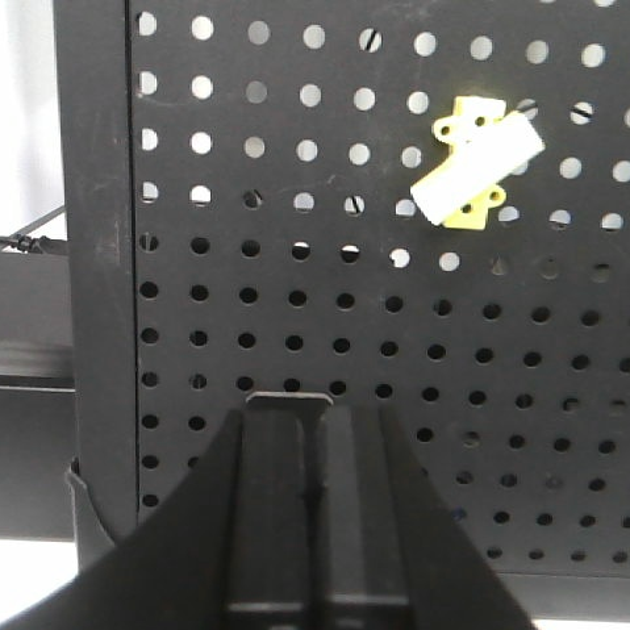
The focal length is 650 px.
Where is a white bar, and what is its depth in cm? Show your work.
Location: (475, 170)
Edges: (420, 206), (531, 126)
Size in the image = √((531 - 420)² + (206 - 126)²) = 137 px
True size ≈ 3.6 cm
Depth = focal length · true size / size in the image = 650 · 3.6 / 137 = 17.1 cm
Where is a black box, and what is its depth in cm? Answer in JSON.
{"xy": [1, 308], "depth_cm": 25.4}
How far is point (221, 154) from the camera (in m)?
0.191
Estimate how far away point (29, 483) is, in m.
0.253
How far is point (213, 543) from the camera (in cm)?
7.3
